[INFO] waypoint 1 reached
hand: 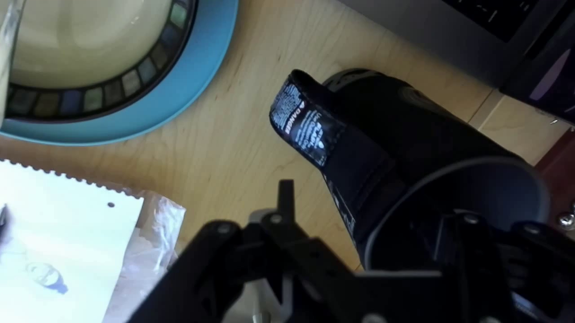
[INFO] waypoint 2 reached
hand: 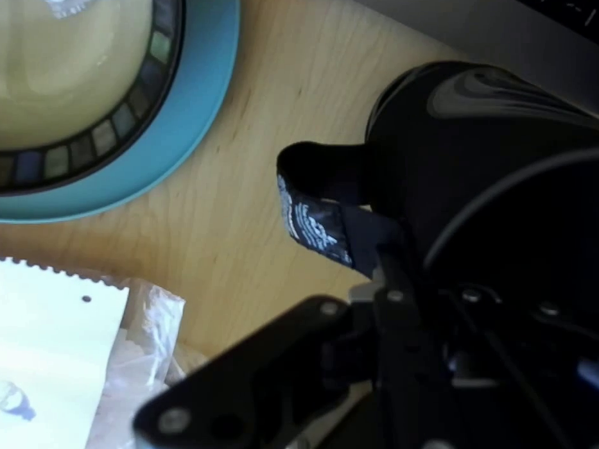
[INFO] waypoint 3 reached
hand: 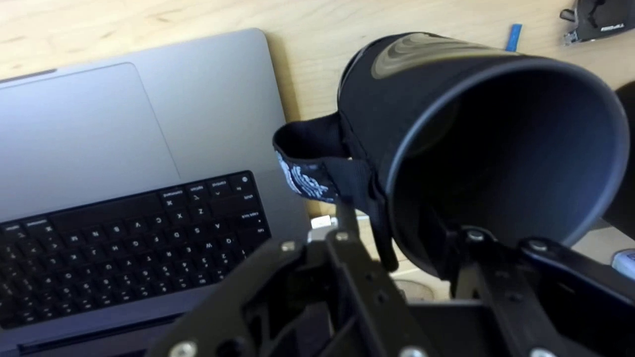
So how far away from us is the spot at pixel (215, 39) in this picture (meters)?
0.266 meters

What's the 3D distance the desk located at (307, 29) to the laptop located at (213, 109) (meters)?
0.096 meters

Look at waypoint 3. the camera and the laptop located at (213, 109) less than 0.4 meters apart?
yes

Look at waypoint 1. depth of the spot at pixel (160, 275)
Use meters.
0.350 meters

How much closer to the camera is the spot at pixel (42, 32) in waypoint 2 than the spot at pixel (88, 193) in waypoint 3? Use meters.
0.051 meters

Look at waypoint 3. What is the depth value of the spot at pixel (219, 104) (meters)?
0.285 meters

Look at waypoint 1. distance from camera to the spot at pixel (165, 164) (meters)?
0.317 meters

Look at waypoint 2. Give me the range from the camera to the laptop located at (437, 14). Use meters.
0.282 meters

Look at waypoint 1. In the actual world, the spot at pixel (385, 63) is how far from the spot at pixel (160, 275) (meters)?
0.313 meters

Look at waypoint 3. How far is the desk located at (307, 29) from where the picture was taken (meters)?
0.277 meters

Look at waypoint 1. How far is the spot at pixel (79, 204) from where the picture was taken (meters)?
0.288 meters

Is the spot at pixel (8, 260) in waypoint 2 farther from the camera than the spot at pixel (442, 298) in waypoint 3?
no

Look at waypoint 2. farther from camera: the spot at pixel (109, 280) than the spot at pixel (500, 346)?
yes

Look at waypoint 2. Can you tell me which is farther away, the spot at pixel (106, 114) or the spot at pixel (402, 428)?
the spot at pixel (106, 114)

